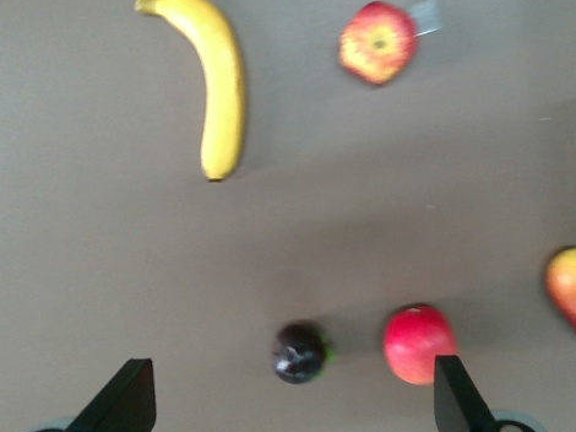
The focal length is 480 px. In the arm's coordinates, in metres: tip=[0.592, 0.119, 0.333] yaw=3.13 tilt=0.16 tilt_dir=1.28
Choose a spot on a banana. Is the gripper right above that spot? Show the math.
Banana: at (185, 10)
Spot straight below the gripper: (332, 167)
Offset right in the image: about -0.134 m
Offset up in the image: about 0.156 m
Image right, in the arm's axes = (cos(yaw), sin(yaw)) = (cos(3.13), sin(3.13)) = (-1.000, 0.012)
Image up, in the arm's axes = (-sin(yaw), cos(yaw)) = (-0.012, -1.000)
Move = offset right * image right + offset up * image up = -0.134 * (-1.000, 0.012) + 0.156 * (-0.012, -1.000) = (0.132, -0.158) m
Goal = tip + move = (0.592, 0.119) + (0.132, -0.158) = (0.724, -0.039) m
Distance to move = sqrt(0.132^2 + (-0.158)^2) = 0.206 m
Lined up (within 0.02 m)? 0.206 >= 0.02, so no
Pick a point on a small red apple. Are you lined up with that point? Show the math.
Small red apple: at (417, 335)
Spot straight below the gripper: (332, 167)
Offset right in the image: about 0.086 m
Offset up in the image: about -0.165 m
Image right, in the arm's axes = (cos(yaw), sin(yaw)) = (cos(3.13), sin(3.13)) = (-1.000, 0.012)
Image up, in the arm's axes = (-sin(yaw), cos(yaw)) = (-0.012, -1.000)
Move = offset right * image right + offset up * image up = 0.086 * (-1.000, 0.012) + (-0.165) * (-0.012, -1.000) = (-0.084, 0.166) m
Goal = tip + move = (0.592, 0.119) + (-0.084, 0.166) = (0.508, 0.285) m
Distance to move = sqrt((-0.084)^2 + 0.166^2) = 0.186 m
Lined up (within 0.02 m)? 0.186 >= 0.02, so no
